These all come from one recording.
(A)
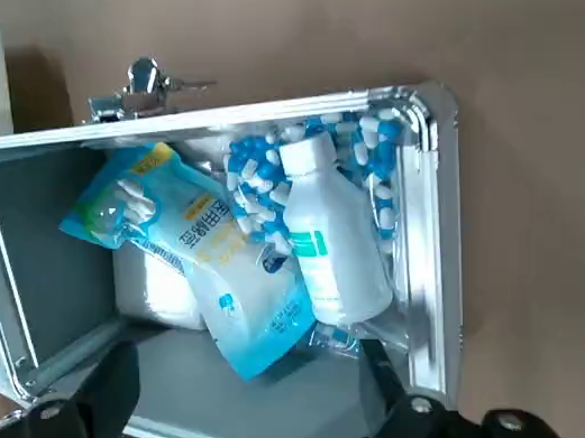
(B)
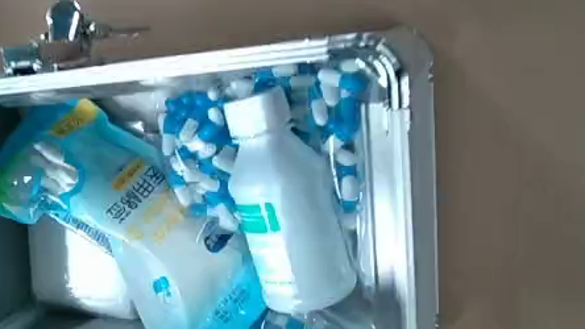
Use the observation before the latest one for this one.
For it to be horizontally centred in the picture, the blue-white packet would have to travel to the right.
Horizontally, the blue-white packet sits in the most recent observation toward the left.
